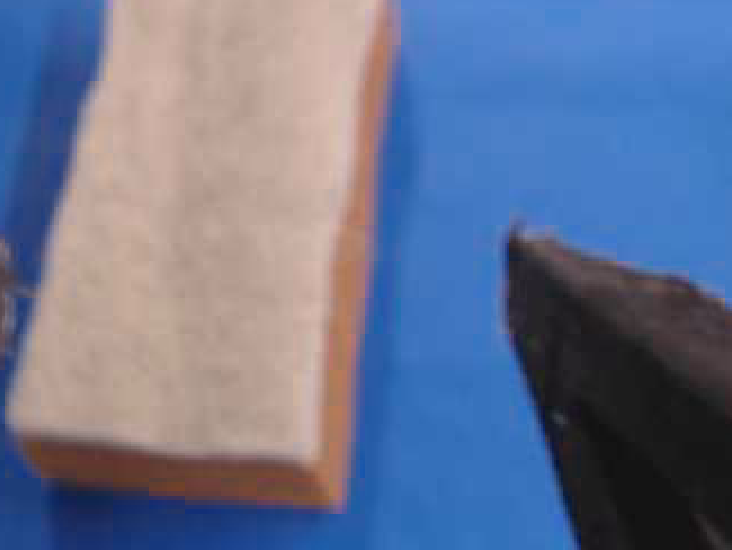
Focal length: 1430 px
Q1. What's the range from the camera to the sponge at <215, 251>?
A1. 9.4 inches

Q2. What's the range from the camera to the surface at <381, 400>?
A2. 10.5 inches

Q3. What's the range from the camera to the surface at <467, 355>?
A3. 10.6 inches

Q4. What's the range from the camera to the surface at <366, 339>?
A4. 10.8 inches

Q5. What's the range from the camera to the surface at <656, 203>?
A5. 11.0 inches

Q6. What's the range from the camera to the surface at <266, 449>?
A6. 8.9 inches

